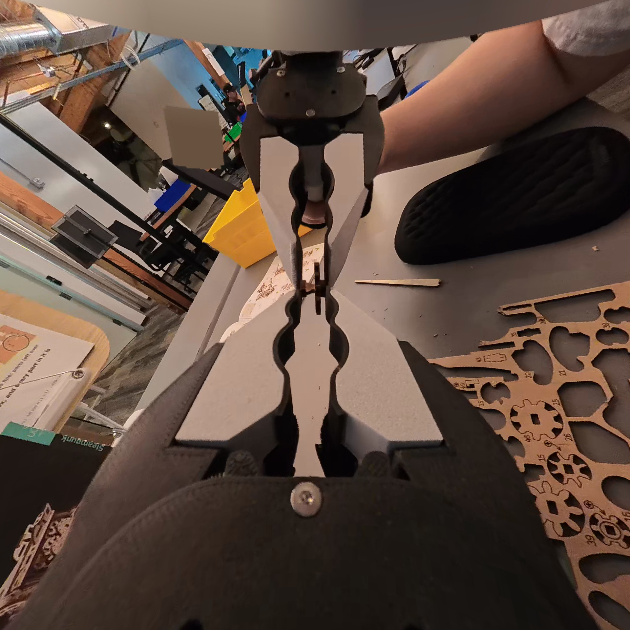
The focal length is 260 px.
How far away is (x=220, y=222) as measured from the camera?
0.59 m

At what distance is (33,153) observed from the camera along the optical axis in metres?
3.88

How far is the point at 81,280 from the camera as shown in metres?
3.45

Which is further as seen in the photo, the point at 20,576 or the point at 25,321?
the point at 25,321

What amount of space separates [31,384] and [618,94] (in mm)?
2061

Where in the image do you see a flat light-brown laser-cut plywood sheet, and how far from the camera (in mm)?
(545,426), 148 mm

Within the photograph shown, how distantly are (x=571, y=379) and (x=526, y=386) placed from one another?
21 millimetres

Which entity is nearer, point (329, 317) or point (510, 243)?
point (329, 317)

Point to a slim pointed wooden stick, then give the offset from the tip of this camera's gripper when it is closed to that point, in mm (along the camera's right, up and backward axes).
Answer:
(397, 282), offset (88, 21, -130)

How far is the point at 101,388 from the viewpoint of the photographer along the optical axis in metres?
3.22

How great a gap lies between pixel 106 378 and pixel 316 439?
4398 mm

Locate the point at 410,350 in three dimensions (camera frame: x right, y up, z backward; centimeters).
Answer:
(3.3, -1.2, -9.1)

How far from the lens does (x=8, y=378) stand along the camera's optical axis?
306 millimetres

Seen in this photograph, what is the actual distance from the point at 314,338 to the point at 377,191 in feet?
0.91

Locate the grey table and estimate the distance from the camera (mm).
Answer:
[443,317], 229 mm

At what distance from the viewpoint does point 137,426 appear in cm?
6.8

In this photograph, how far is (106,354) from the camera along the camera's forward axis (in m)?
0.37

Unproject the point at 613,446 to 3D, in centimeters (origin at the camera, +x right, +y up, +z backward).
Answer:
(14.9, -6.6, -13.2)

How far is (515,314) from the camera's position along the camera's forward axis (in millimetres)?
191

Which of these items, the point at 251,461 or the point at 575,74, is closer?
the point at 251,461
